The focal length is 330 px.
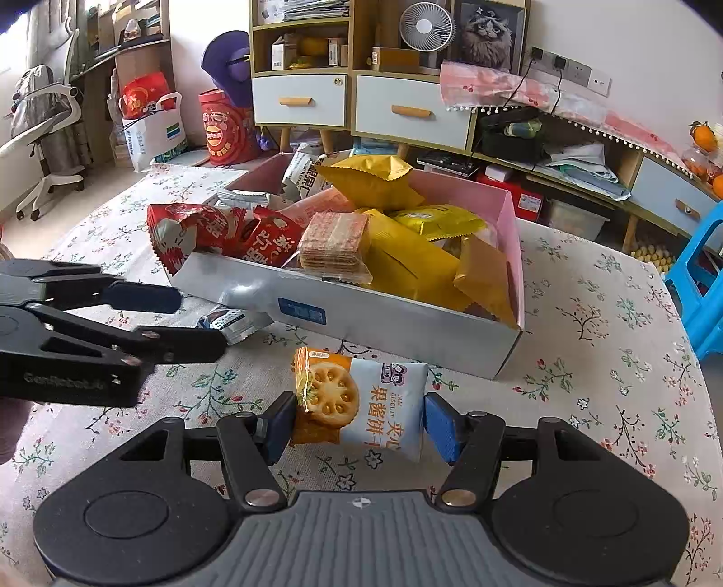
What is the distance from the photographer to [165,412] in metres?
0.174

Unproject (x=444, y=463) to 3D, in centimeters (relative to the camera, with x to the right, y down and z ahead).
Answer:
(4.2, 7.5, 15.9)

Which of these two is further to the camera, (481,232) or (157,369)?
(481,232)

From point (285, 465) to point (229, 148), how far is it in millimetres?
1447

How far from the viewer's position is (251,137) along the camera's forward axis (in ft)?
4.062

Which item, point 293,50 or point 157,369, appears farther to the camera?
point 293,50

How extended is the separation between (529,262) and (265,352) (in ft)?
0.812

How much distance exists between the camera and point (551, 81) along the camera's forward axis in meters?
0.813

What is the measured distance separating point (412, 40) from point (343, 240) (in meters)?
1.071

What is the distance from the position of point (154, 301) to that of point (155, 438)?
12.1 centimetres

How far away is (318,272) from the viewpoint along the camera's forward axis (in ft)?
0.610

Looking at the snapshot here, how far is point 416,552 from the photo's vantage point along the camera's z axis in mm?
42

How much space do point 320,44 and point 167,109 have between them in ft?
2.715

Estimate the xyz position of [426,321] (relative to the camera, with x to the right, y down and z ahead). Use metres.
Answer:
(0.034, 0.001, 0.178)

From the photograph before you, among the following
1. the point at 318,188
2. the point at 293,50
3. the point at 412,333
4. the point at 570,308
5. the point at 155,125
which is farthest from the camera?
the point at 155,125

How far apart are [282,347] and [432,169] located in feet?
3.222

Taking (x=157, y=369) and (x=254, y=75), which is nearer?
(x=157, y=369)

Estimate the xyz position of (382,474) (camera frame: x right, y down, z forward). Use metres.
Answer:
(0.010, 0.077, 0.154)

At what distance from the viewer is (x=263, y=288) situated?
20.1cm

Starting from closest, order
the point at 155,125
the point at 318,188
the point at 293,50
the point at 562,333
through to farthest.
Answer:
the point at 562,333 < the point at 318,188 < the point at 293,50 < the point at 155,125

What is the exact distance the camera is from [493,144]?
0.852m

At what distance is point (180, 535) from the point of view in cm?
4.1

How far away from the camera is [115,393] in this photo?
0.093m
